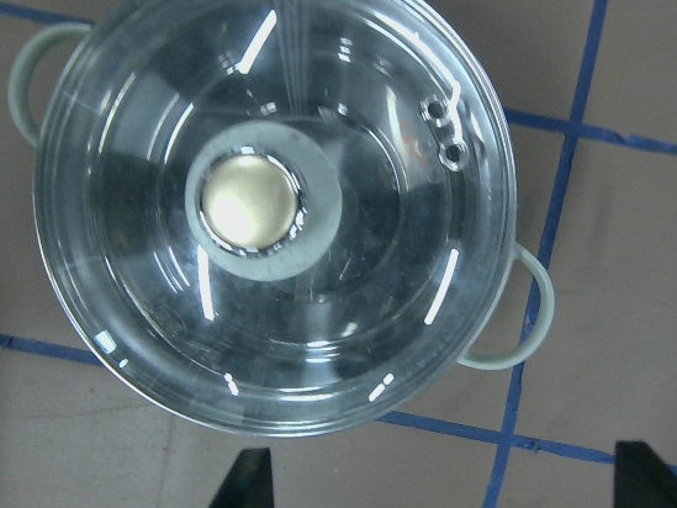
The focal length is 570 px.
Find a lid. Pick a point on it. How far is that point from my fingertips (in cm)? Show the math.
Where the fingertips would meet: pixel (440, 460), depth ≈ 16.0 cm
Lid: pixel (275, 179), depth ≈ 22.8 cm
Forward = object depth - fingertip depth = 22.8 - 16.0 = 6.8 cm
Right of the fingertips ≈ -6.1 cm
Down from the fingertips ≈ -8.7 cm
Straight-line distance = sqrt(forward^2 + right^2 + down^2) = sqrt(6.8^2 + (-6.1)^2 + (-8.7)^2) = 12.6 cm
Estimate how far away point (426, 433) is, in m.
0.437
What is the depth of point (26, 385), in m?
0.431
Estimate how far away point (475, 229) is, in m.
0.318
